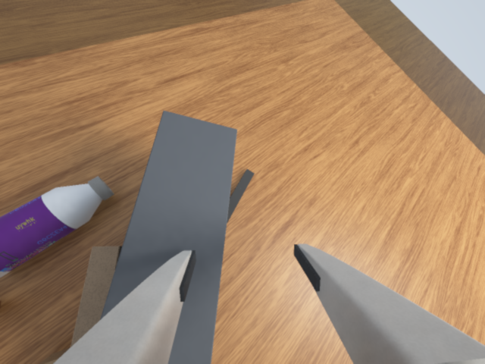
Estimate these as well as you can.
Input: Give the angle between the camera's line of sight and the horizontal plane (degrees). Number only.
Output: 64
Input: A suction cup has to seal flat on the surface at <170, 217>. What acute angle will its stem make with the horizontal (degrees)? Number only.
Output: 90
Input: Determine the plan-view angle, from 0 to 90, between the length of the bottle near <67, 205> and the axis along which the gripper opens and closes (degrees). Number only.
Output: 41
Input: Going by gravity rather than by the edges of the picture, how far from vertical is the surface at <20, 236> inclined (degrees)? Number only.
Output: 62
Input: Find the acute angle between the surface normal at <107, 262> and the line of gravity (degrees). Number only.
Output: 0
